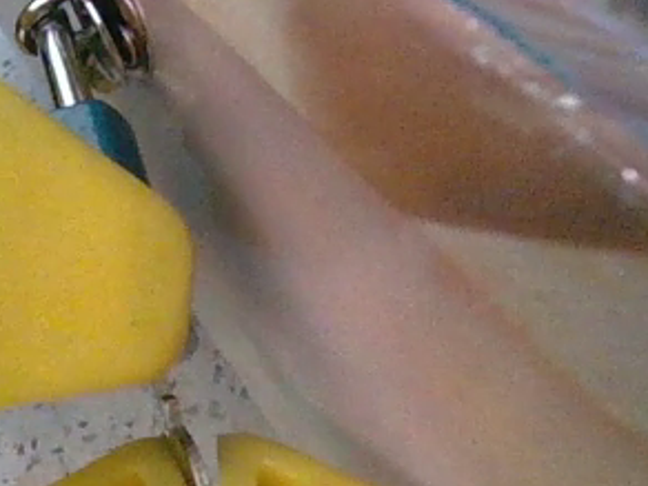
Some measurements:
### Calculate the distance from point column 167, row 245 to the key at column 191, row 464.
0.022 m

### how far away is the key at column 191, row 464 from the camera in this shot
A. 0.373 m
B. 0.084 m
C. 0.040 m
D. 0.177 m
B

### What's the depth to point column 67, row 438?
A. 0.176 m
B. 0.085 m
C. 0.367 m
D. 0.762 m
A

### For point column 109, row 265 and point column 158, row 83, whose distance to the camera is larger?
A. point column 109, row 265
B. point column 158, row 83
B

### What is the distance between the camera and point column 178, row 380?
A. 0.081 m
B. 0.037 m
C. 0.390 m
D. 0.178 m
D

### Give an estimate of the distance between point column 67, row 438 and point column 38, row 338.
A. 0.117 m
B. 0.252 m
A

### What's the camera's distance to point column 45, row 194?
A. 0.136 m
B. 0.269 m
C. 0.035 m
D. 0.068 m
D

### So how far away from us is point column 167, row 245 in this picture?
A. 0.047 m
B. 0.079 m
C. 0.028 m
D. 0.016 m
B

